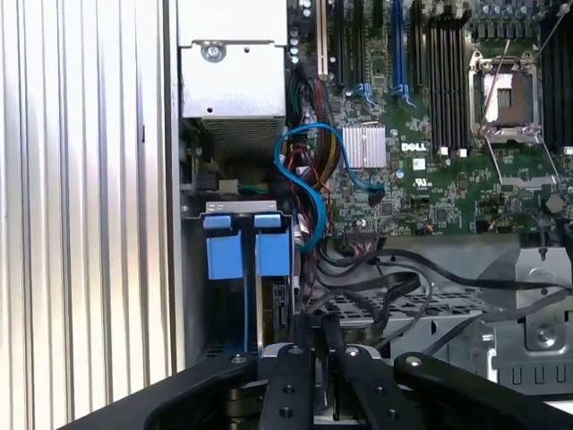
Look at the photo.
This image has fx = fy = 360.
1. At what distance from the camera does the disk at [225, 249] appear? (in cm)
~22.2 cm
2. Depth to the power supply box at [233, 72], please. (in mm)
~213 mm
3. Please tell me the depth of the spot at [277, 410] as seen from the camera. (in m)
~0.081 m
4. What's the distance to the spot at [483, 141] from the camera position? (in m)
~0.375 m
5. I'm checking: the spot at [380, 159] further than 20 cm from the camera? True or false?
true
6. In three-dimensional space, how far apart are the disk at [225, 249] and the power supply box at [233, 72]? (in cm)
~10.8 cm
